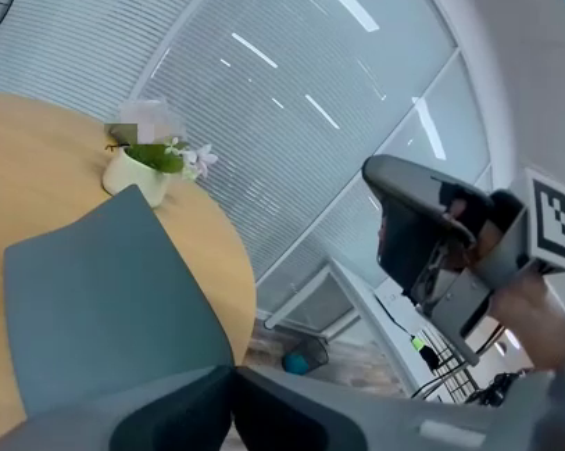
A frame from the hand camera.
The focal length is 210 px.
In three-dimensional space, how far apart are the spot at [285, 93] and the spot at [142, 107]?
Approx. 0.764 m
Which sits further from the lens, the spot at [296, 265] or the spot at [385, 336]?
The spot at [296, 265]
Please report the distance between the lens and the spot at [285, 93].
Approx. 0.912 m
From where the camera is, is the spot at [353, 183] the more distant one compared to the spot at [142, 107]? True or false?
True
